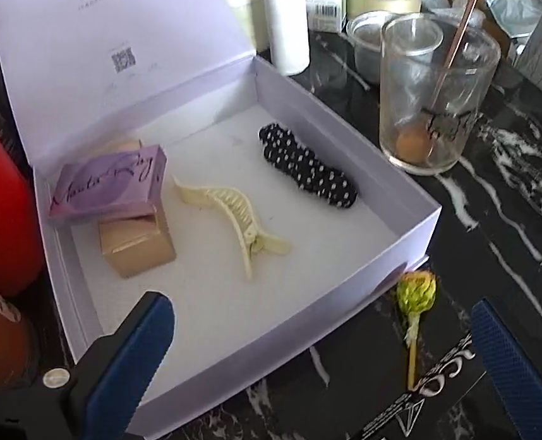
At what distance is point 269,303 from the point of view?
0.251 metres

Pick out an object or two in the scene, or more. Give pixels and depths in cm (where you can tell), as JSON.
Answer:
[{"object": "black card", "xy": [422, 429], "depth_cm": 17.1}, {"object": "glass mug", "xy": [431, 95]}, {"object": "open lilac box", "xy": [403, 246], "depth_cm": 21.0}, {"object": "yellow-green lollipop", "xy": [415, 297], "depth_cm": 21.9}, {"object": "black marbled table", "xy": [510, 164], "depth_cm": 29.5}]

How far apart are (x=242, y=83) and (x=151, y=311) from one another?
0.283m

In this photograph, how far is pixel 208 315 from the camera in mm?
250

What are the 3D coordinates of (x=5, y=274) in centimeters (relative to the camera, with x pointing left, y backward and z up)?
(20.9, -25.0, -4.7)

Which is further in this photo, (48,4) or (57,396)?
(48,4)

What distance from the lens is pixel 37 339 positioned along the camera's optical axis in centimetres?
25.1

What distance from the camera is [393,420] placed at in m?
0.174

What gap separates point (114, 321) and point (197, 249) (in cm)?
8.2

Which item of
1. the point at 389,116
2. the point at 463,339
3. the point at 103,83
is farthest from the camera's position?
the point at 103,83

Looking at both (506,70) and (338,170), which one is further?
(506,70)

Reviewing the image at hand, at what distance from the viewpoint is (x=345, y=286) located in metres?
0.199

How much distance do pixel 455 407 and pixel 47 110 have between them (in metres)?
0.373

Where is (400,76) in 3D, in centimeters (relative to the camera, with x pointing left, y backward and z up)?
(-8.4, -23.2, 9.5)

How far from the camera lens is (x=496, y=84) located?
0.362 metres

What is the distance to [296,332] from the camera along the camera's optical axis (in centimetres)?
20.6

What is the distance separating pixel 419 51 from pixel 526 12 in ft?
5.438

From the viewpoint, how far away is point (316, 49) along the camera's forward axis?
433 millimetres
